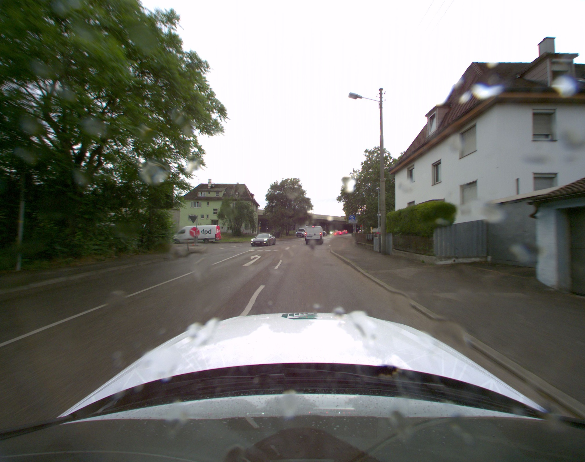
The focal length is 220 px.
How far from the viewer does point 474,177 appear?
11.0 meters

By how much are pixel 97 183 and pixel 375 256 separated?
14.2 meters

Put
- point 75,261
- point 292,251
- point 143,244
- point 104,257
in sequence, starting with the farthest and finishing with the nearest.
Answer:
point 292,251, point 143,244, point 104,257, point 75,261

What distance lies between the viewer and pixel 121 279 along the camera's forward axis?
7.61 metres

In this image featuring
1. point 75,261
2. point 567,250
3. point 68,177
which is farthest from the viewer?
point 68,177

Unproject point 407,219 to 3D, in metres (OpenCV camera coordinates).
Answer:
(5.24, -0.49, 10.37)

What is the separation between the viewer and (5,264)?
686cm

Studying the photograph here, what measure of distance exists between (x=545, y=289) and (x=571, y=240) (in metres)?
1.33

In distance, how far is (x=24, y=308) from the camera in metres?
4.77

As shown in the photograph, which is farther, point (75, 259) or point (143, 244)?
point (143, 244)

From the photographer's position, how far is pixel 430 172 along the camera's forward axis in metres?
14.6

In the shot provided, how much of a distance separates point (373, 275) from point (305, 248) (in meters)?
14.0

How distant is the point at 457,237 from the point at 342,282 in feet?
17.7

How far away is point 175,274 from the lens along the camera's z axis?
8585 mm

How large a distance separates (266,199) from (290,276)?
151 feet

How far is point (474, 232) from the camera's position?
28.2ft

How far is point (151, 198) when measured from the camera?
13.8 metres

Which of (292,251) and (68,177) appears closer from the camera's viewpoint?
(68,177)

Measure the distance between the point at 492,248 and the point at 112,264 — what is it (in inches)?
617

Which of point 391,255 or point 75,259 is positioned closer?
point 75,259

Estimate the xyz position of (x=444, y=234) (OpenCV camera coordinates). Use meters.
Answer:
(5.83, 0.18, 8.63)

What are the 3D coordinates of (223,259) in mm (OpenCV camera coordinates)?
(-4336, 1751, 12995)

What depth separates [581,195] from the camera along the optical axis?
187 inches
